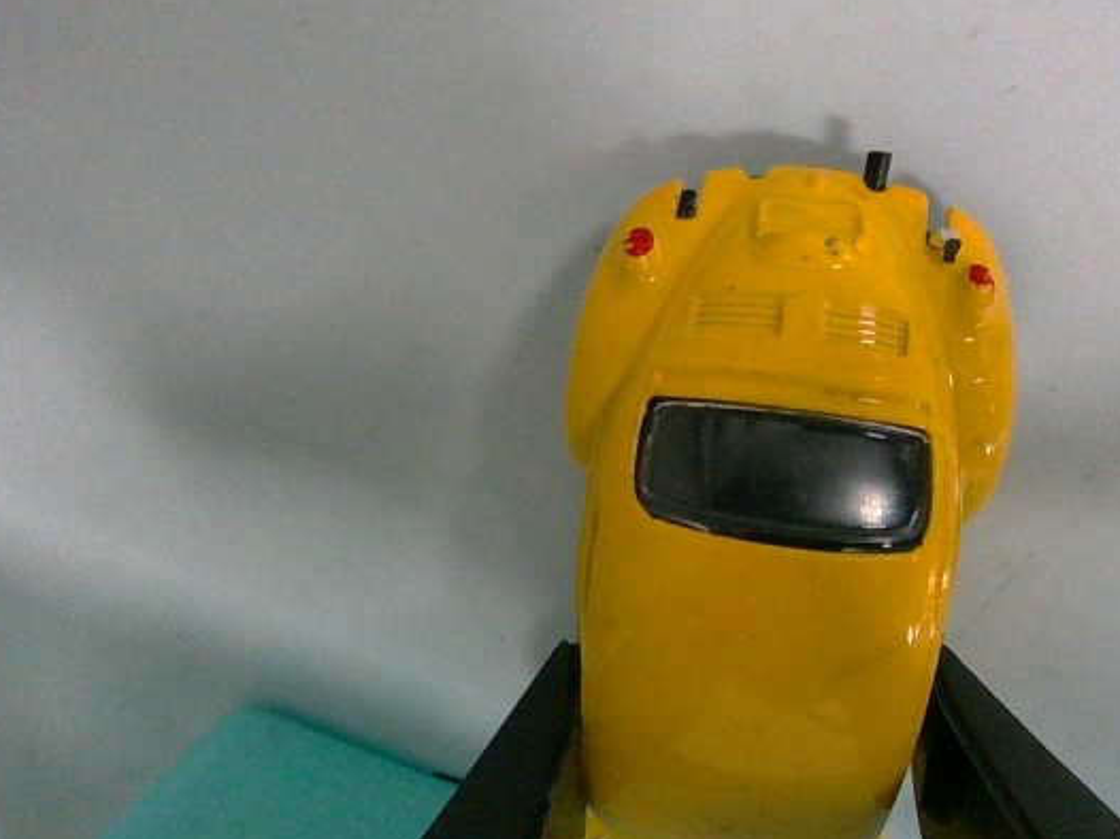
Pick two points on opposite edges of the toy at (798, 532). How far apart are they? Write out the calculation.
Actual size ≈ 3.5 cm
Edge pixels: (584, 497), (956, 559)
Size in pixels = √((956 - 584)² + (559 - 497)²) = 377 px
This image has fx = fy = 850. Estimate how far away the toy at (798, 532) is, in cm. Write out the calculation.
Depth = focal length · actual size / size in pixels = 850 · 3.5 / 377 = 7.9 cm
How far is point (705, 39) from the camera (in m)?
0.092
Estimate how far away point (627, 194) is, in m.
0.103
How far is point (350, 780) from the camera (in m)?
0.149
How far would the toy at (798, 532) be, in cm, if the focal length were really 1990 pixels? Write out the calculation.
Depth = focal length · actual size / size in pixels = 1990 · 3.5 / 377 = 18.5 cm
